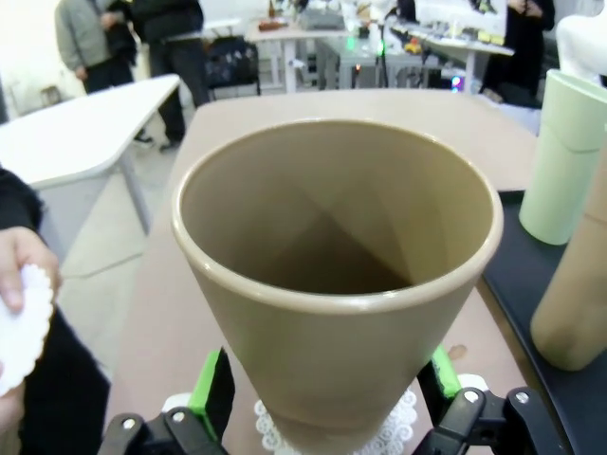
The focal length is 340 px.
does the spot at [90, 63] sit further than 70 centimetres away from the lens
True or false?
true
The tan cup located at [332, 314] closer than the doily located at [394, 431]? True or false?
true
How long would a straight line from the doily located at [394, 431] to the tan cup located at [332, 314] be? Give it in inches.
6.5 inches
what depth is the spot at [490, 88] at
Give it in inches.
77.4 inches
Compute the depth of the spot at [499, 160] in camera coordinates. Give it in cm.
42.2 centimetres
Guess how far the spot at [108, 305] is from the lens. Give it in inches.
49.8 inches
